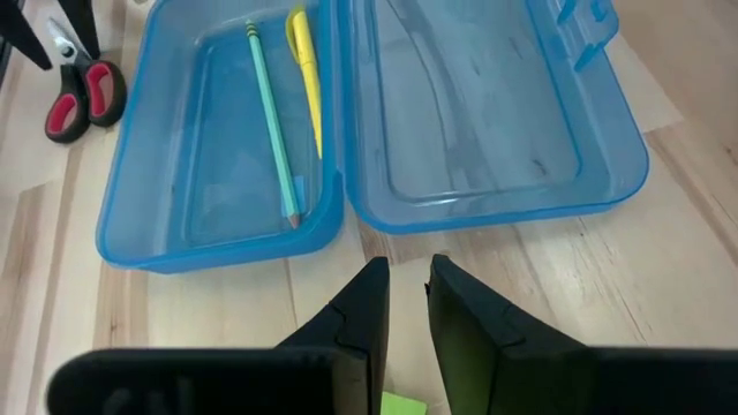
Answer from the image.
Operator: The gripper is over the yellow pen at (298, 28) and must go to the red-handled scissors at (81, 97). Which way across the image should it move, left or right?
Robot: Left
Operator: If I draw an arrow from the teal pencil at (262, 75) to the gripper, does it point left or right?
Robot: Right
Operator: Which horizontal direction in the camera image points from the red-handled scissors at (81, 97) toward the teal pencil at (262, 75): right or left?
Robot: Right
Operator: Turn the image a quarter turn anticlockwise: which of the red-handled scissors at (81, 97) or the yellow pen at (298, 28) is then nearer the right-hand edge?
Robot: The red-handled scissors
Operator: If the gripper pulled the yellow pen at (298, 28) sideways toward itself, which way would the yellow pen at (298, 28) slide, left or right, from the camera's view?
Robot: Right
